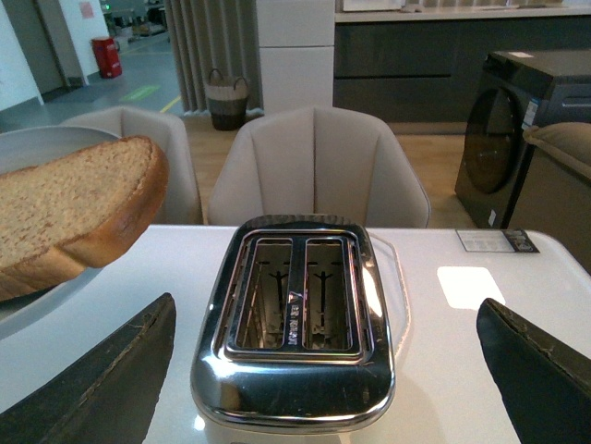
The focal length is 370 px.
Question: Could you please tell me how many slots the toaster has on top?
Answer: Two slots

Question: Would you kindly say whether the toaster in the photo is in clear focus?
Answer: Yes, the toaster looks reasonably sharp and clear.

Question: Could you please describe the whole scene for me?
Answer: A shiny toaster sits on a white table, with a slice of bread on the left and two dark gripper fingers reaching in from the lower corners. Pale chairs stand behind the table. Further back there are cabinets, a woven basket and a dark front-loading machine.

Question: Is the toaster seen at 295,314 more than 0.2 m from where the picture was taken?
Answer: Yes.

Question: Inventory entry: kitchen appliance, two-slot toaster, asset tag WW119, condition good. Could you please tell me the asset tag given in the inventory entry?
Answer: The asset tag is WW119.

